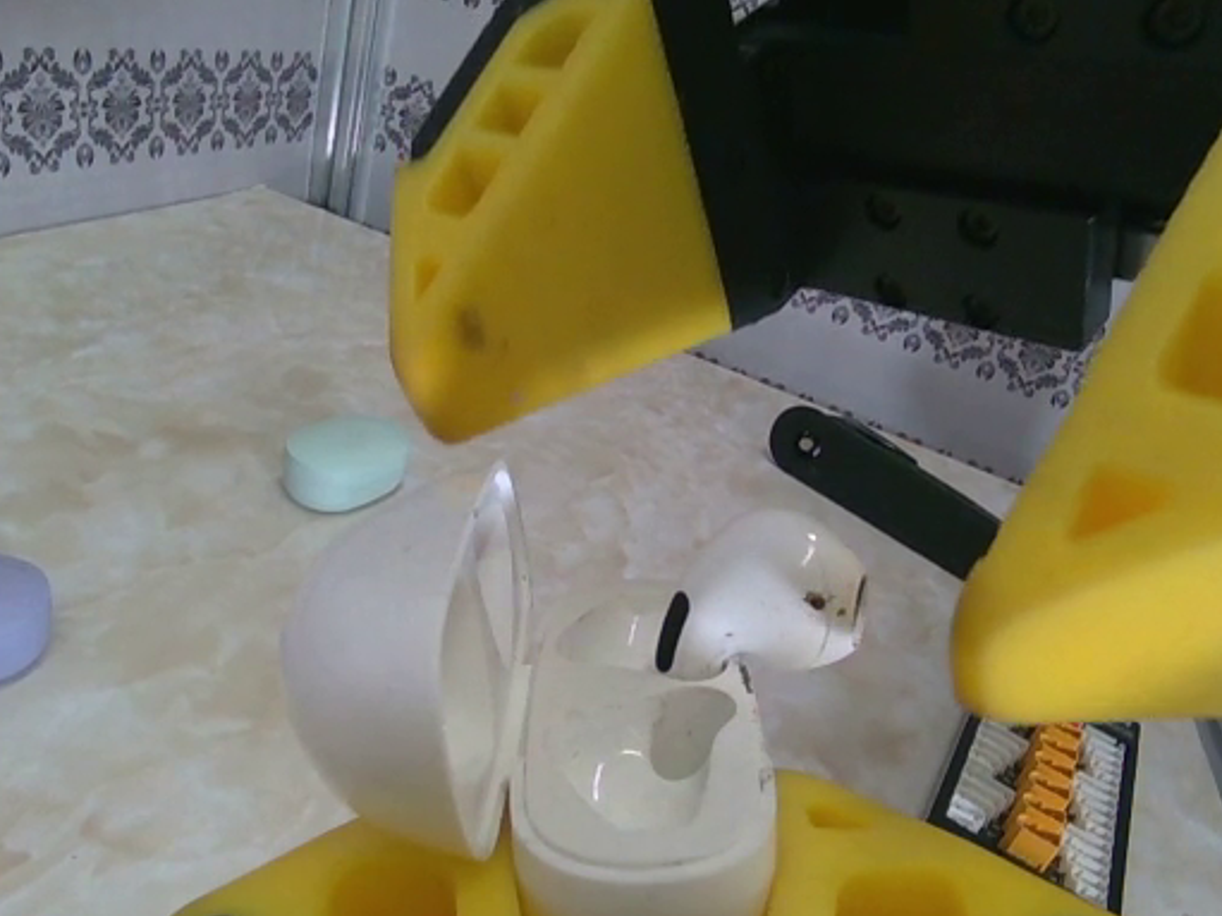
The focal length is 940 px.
Suppose the green case seen at (345,467) gets bumped leftward in the photo. Does that move it toward the centre? Answer: no
Suppose the right side of the image were blacked out. Would the green case seen at (345,467) be hidden? Answer: no
